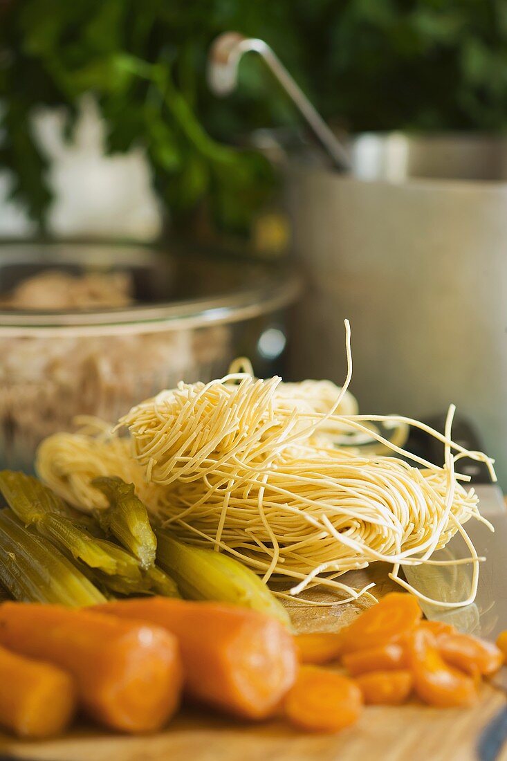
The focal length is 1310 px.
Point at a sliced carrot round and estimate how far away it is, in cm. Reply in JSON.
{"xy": [382, 622], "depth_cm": 38.3}
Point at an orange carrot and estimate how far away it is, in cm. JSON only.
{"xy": [224, 651], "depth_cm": 34.9}
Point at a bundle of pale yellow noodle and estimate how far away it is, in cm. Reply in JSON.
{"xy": [272, 479], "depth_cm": 43.3}
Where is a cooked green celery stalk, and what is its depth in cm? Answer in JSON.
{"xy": [214, 578], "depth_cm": 40.0}
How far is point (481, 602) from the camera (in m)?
0.41
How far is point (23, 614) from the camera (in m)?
0.37
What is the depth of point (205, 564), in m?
0.41
